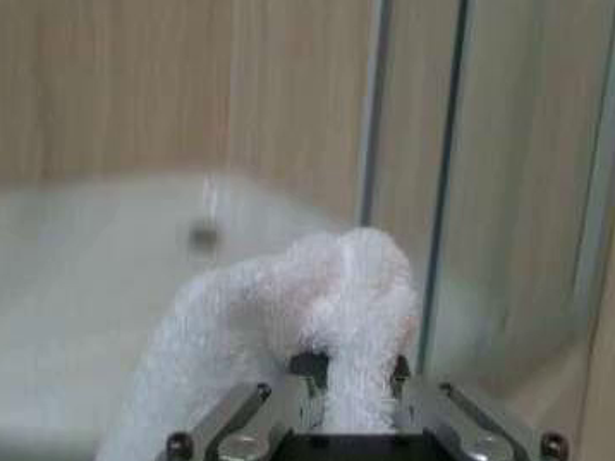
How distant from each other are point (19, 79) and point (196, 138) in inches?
13.35

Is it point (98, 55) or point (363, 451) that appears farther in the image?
point (98, 55)

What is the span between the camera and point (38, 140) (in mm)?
921

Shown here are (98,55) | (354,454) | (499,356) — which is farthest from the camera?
(98,55)

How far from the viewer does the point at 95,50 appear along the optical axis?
37.43 inches

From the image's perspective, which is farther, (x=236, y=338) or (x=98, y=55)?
(x=98, y=55)

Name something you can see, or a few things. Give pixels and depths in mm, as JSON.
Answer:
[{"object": "towel", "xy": [279, 336], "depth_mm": 207}]

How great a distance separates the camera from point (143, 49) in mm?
1005

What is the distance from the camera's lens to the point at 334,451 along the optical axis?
14.3 centimetres

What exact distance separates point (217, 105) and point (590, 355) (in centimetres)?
76.0

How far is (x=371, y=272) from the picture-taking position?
0.683 ft

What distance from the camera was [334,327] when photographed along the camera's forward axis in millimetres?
200

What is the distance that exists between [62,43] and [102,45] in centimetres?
6.5

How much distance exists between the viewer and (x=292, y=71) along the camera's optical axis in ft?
3.302

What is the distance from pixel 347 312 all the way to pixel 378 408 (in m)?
0.030

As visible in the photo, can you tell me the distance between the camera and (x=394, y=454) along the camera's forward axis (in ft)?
0.465

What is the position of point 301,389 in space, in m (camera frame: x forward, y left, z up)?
(0.173, 0.002, -0.036)

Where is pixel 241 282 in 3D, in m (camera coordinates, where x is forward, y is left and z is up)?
(0.209, 0.024, -0.014)
